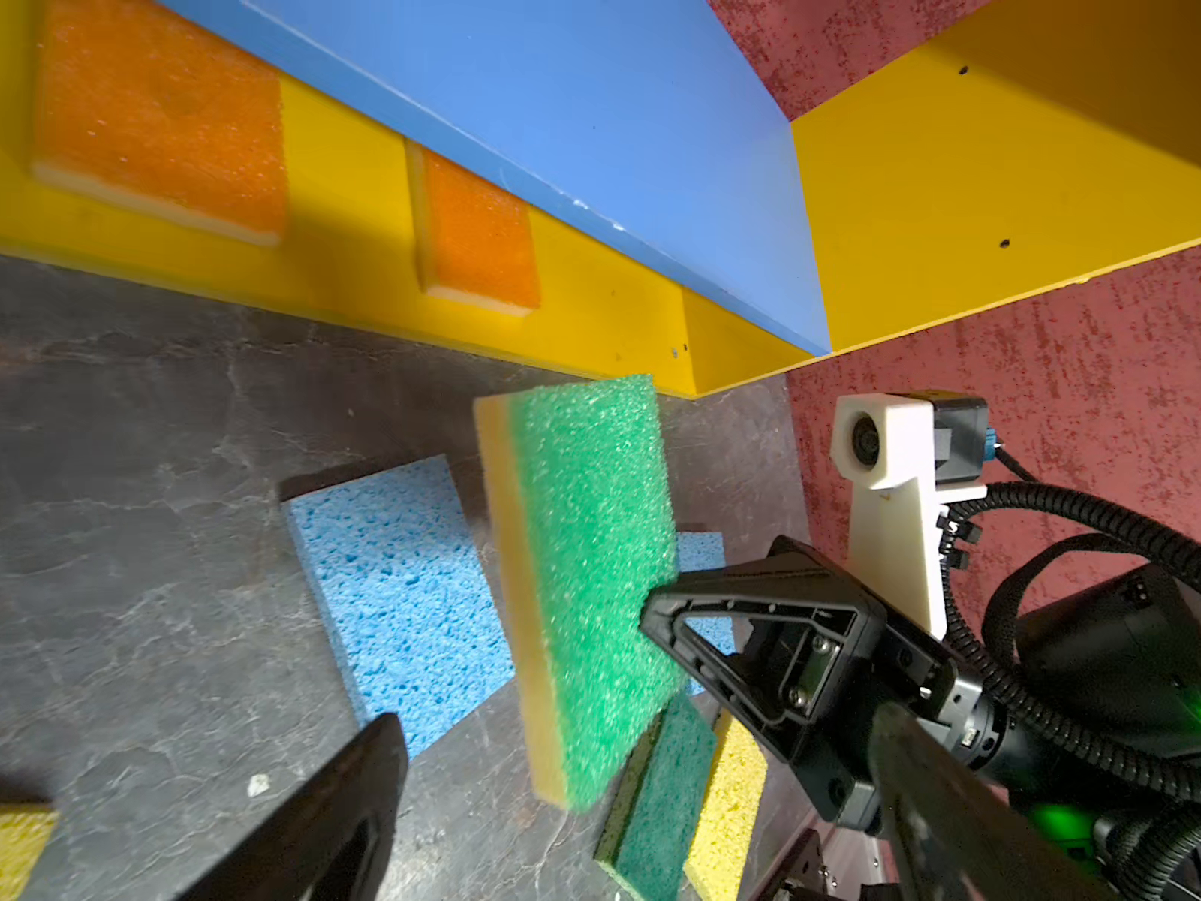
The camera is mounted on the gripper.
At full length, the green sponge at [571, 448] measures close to 12cm.
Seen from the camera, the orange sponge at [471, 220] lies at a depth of 29cm.
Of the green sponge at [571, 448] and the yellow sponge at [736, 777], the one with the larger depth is the yellow sponge.
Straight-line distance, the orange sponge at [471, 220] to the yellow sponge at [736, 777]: 44cm.
